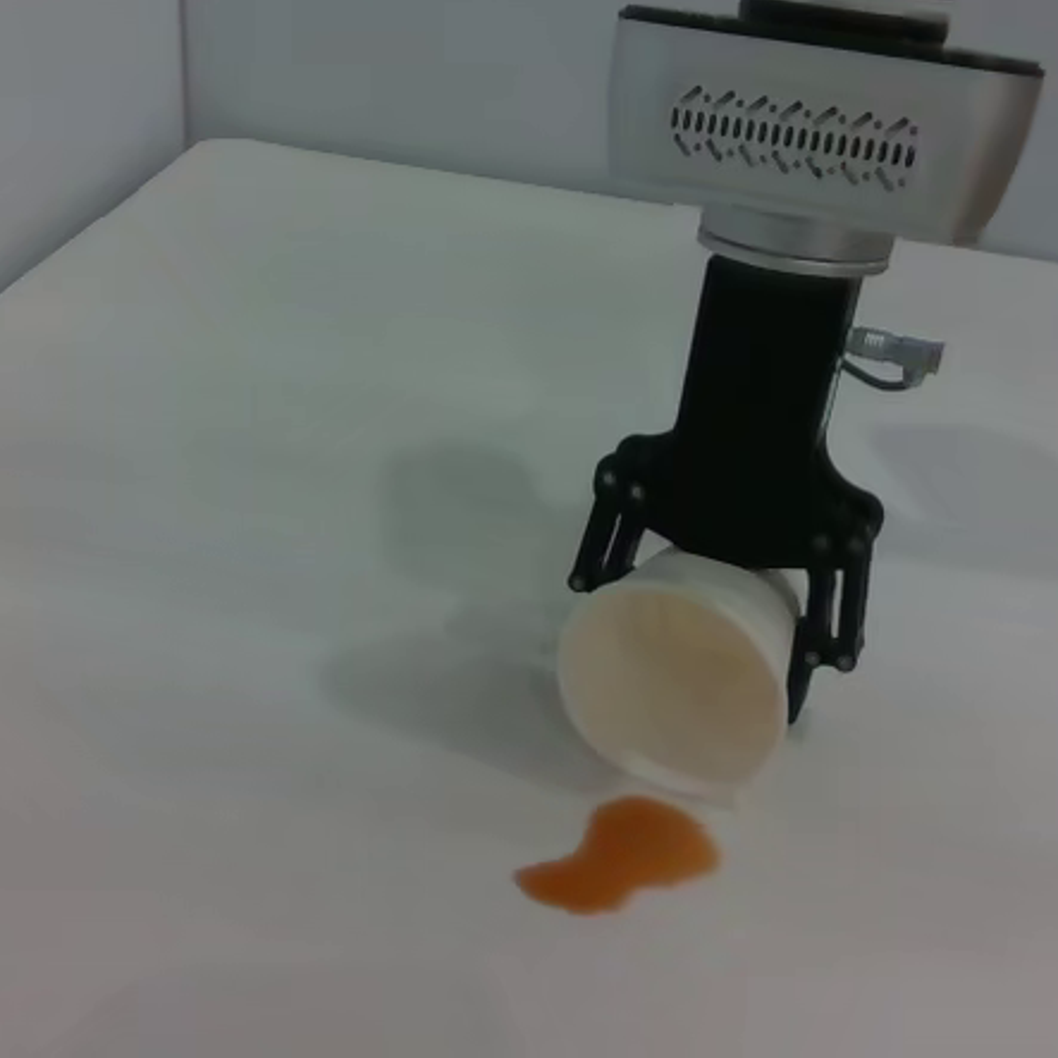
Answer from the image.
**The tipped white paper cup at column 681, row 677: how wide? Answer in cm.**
Something like 7.0 centimetres.

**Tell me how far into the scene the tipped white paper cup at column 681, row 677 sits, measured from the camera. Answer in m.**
It's about 0.433 metres away.

